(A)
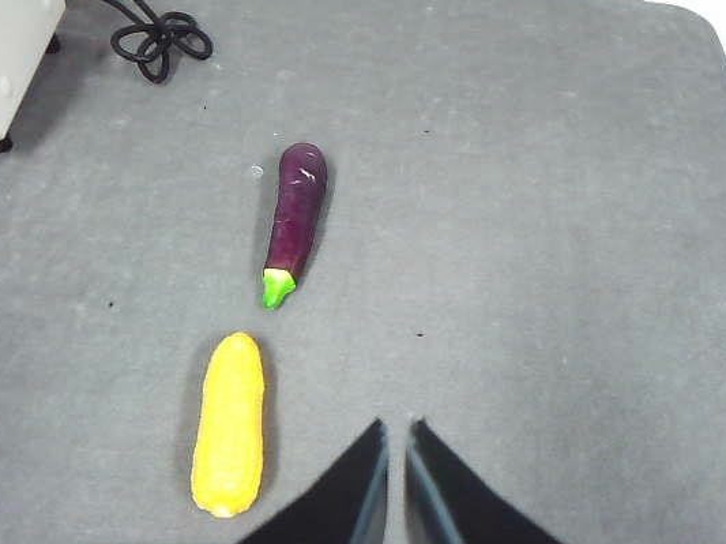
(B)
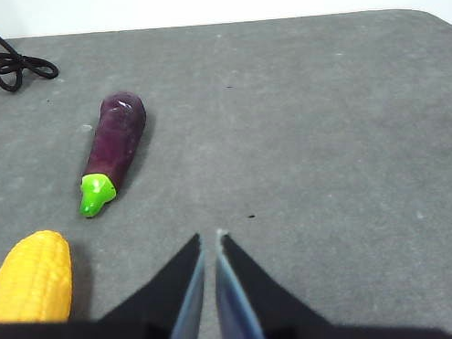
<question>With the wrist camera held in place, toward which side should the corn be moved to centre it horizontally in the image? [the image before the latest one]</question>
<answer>Right.</answer>
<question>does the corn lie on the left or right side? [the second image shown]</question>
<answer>Left.</answer>
